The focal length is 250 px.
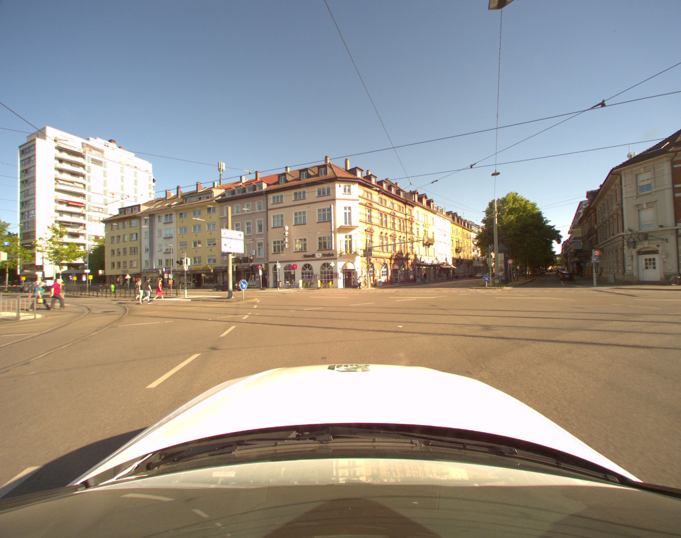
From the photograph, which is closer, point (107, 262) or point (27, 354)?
point (27, 354)

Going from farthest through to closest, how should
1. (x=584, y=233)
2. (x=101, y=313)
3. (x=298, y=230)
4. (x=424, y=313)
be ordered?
(x=584, y=233) > (x=298, y=230) > (x=101, y=313) > (x=424, y=313)

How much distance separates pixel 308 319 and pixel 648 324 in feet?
29.8

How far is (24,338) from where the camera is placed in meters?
7.00

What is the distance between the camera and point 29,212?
66.3 meters

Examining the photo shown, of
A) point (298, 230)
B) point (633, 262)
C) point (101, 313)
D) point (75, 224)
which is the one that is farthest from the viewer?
point (75, 224)

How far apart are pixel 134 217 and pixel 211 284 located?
24.3 m

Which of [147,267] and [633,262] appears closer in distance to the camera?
[633,262]

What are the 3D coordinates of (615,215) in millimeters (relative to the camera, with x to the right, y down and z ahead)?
(30102, -5747, 28403)

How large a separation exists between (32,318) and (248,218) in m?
30.8

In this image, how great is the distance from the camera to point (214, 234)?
140ft

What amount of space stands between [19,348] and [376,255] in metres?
34.2

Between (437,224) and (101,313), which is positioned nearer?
(101,313)

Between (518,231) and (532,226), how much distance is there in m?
2.40

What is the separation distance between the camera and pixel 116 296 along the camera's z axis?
22202 mm

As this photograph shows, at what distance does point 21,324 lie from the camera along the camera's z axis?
925 cm

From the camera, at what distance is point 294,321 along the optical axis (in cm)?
823

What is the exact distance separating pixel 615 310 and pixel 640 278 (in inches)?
944

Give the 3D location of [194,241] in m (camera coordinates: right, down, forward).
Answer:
(-26.28, -4.45, 44.47)

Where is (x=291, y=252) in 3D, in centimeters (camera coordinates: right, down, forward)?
(-772, -215, 3664)

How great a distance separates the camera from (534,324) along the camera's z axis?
6.89m

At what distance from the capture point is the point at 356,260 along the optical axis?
112 ft

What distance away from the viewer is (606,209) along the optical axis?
1301 inches
